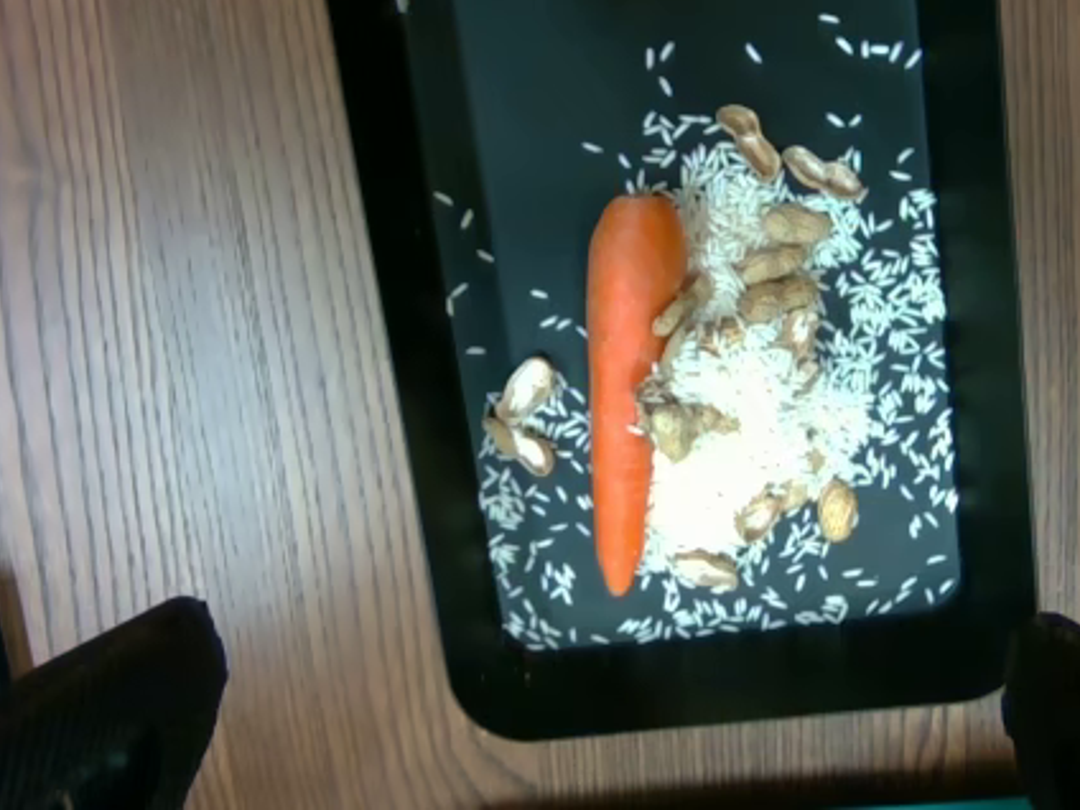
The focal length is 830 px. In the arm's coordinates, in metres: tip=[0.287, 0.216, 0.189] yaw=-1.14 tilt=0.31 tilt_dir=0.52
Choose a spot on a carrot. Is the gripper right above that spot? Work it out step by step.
Carrot: pixel (622, 390)
Spot straight below the gripper: (629, 384)
Gap right in the image ≈ -0.002 m
Gap up in the image ≈ -0.002 m
Image right, in the arm's axes = (cos(yaw), sin(yaw)) = (cos(-1.14), sin(-1.14)) = (0.418, -0.909)
Image up, in the arm's axes = (-sin(yaw), cos(yaw)) = (0.909, 0.418)
Move = gap right * image right + gap up * image up = -0.002 * (0.418, -0.909) + (-0.002) * (0.909, 0.418) = (-0.003, 0.001) m
New position = tip + move = (0.287, 0.216) + (-0.003, 0.001) = (0.284, 0.217) m
Length of the move = sqrt((-0.003)^2 + 0.001^2) = 0.003 m
Lined up (within 0.02 m)? 0.003 < 0.02, so yes
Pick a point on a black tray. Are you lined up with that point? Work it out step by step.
Black tray: pixel (408, 276)
Spot straight below the gripper: (629, 384)
Gap right in the image ≈ -0.075 m
Gap up in the image ≈ 0.032 m
Image right, in the arm's axes = (cos(yaw), sin(yaw)) = (cos(-1.14), sin(-1.14)) = (0.418, -0.909)
Image up, in the arm's axes = (-sin(yaw), cos(yaw)) = (0.909, 0.418)
Move = gap right * image right + gap up * image up = -0.075 * (0.418, -0.909) + 0.032 * (0.909, 0.418) = (-0.002, 0.082) m
New position = tip + move = (0.287, 0.216) + (-0.002, 0.082) = (0.285, 0.298) m
Length of the move = sqrt((-0.002)^2 + 0.082^2) = 0.082 m
Lined up (within 0.02 m)? 0.082 >= 0.02, so no
